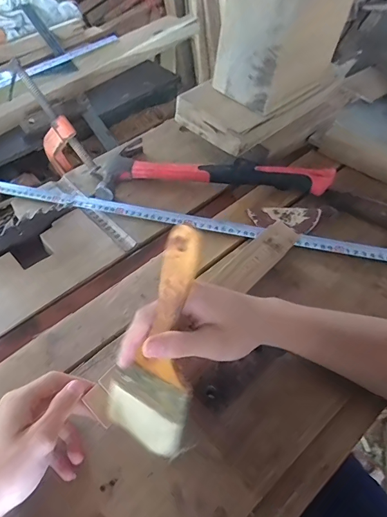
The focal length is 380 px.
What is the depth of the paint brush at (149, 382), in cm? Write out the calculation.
Opposite edges: (185, 224), (148, 450)
Physical size across the line of sight ≈ 18.9 cm
Size in the image = √((185 − 148)² + (450 − 224)²) = 229 px
Distance from the camera = focal length × physical size ÷ size in the image = 380 × 18.9 ÷ 229 = 31.4 cm
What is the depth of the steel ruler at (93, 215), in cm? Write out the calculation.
Opposite edges: (59, 180), (132, 249)
Physical size across the line of sight ≈ 14.7 cm
Size in the image = √((132 − 59)² + (249 − 180)²) = 100 px
Distance from the camera = focal length × physical size ÷ size in the image = 380 × 14.7 ÷ 100 = 55.9 cm
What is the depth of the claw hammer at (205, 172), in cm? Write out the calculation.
Opposite edges: (105, 170), (334, 179)
Physical size across the line of sight ≈ 34.1 cm
Size in the image = √((334 − 105)² + (179 − 170)²) = 229 px
Distance from the camera = focal length × physical size ÷ size in the image = 380 × 34.1 ÷ 229 = 56.6 cm
